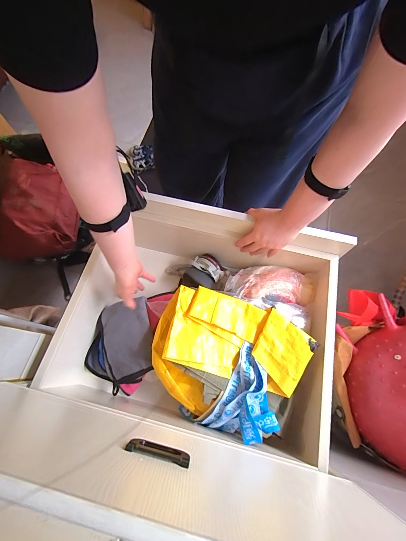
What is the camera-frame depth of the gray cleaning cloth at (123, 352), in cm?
62.4
